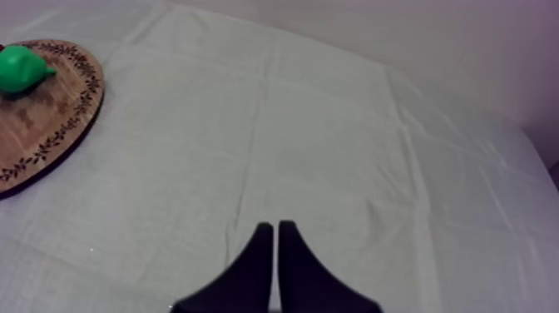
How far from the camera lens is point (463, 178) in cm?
43.6

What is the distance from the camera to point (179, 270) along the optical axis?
0.809 ft

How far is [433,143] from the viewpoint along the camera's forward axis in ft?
1.56

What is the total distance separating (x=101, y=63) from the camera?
40.1 cm

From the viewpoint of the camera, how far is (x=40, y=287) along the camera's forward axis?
194mm

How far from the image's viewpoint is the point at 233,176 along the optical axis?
1.090 ft

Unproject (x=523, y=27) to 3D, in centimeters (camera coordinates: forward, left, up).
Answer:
(51.2, -49.8, 27.6)

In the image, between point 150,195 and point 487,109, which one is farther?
point 487,109

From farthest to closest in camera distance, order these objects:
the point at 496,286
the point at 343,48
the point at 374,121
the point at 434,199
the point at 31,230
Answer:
the point at 343,48, the point at 374,121, the point at 434,199, the point at 496,286, the point at 31,230

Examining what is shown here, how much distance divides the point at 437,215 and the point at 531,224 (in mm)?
222

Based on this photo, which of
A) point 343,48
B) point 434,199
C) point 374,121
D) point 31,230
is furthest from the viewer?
point 343,48

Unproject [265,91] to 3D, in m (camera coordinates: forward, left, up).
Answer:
(0.449, 0.033, 0.094)

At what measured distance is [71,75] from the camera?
364mm

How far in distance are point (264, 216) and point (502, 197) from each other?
39.0 cm

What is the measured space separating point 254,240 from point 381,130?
1.305 ft

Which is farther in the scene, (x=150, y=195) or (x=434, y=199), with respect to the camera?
(x=434, y=199)

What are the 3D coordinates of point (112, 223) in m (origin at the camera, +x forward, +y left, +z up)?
(0.256, 0.159, -0.059)

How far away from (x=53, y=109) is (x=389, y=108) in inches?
19.43

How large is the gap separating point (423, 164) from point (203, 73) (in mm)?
339

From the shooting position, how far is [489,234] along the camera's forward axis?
0.37 m

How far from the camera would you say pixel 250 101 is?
16.75 inches

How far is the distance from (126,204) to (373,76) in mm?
465

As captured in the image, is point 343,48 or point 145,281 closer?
point 145,281
